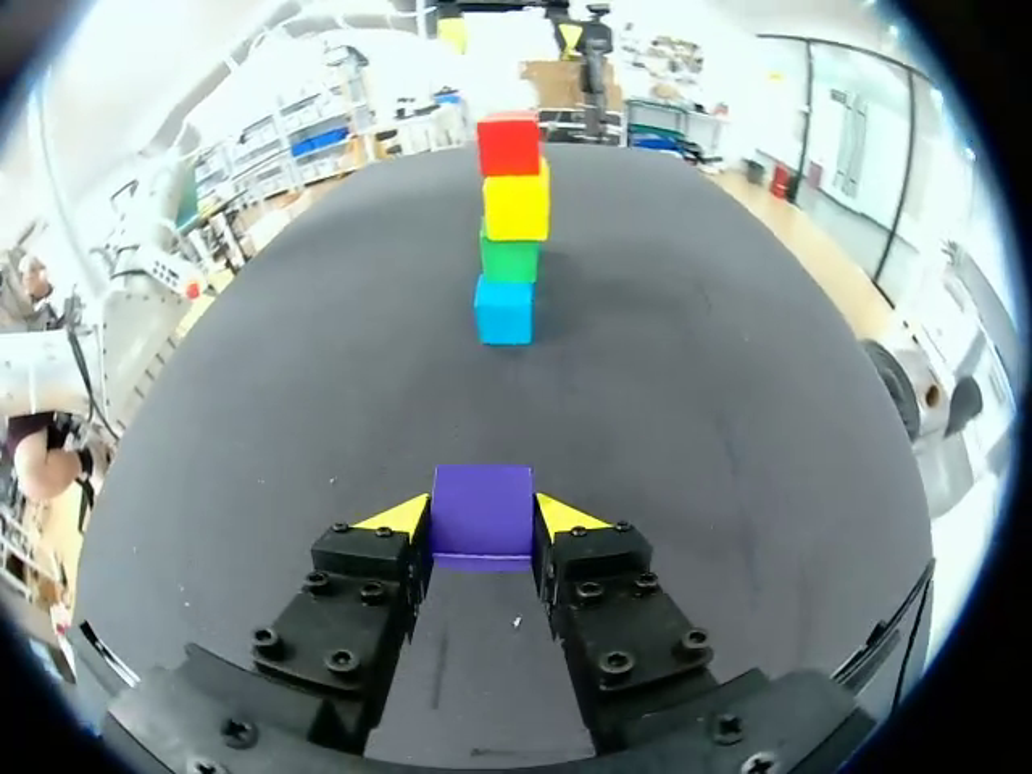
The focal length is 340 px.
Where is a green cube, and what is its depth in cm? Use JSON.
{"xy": [510, 262], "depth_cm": 17.8}
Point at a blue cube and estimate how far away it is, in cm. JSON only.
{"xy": [503, 305], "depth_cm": 18.1}
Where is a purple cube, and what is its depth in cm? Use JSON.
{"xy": [481, 503], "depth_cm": 9.4}
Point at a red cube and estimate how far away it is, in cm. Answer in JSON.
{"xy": [507, 136], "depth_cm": 13.4}
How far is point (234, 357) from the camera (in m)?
0.220
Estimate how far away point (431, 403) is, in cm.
17.5
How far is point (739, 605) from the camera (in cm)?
8.9
